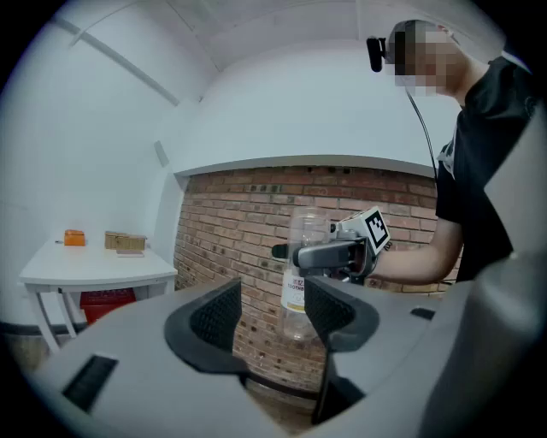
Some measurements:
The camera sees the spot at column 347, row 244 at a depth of 0.162 m.
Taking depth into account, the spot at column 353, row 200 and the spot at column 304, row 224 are 0.500 m apart.
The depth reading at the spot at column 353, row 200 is 0.553 m.
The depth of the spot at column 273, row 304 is 0.599 m.
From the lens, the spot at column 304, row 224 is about 0.192 m away.
